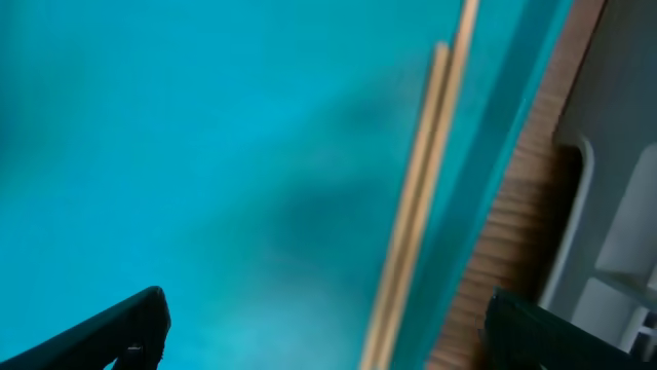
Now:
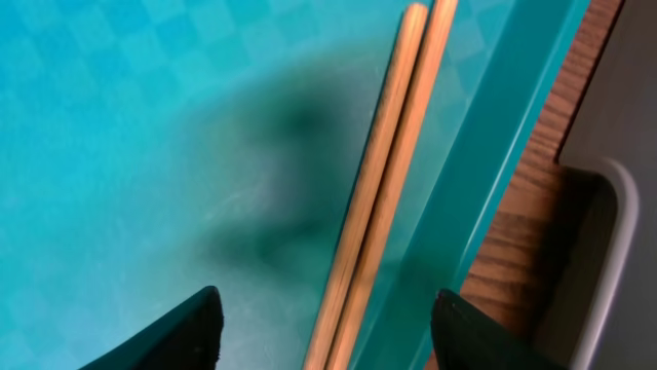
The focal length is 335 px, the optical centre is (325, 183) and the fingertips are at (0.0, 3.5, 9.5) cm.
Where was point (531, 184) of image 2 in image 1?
[535, 157]
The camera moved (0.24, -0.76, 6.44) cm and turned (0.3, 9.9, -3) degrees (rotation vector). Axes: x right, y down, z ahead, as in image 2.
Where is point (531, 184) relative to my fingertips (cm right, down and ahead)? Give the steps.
Match in image 1: (535, 157)
Lens distortion: small
Without the rotation = (535, 157) rotated by (-0.3, -9.9, 3) degrees = (462, 170)
Disparity in x = 462 - 531 = -69 px
Pixels from centre = 462 - 325 = 137 px
Depth = (focal length * move right - pixels from centre * move ahead) / disparity = (335 * 0.24 - 137 * 6.44) / (-69) = (80.4 - 882.28) / (-69) = -801.88 / (-69) = 11.6 cm
Right of the camera = (x - centre x) * depth / focal length = (531 - 325) * 11.6 / 335 = 7.1 cm
Down from the camera = (y - centre y) * depth / focal length = (184 - 183) * 11.6 / 335 = 0.0 cm
Offset = (right, down, depth) - fingertips = (7.1, 0.0, 11.6) - (0.0, 3.5, 9.5) = (7.1, -3.5, 2.1) cm
Between the fingers? no
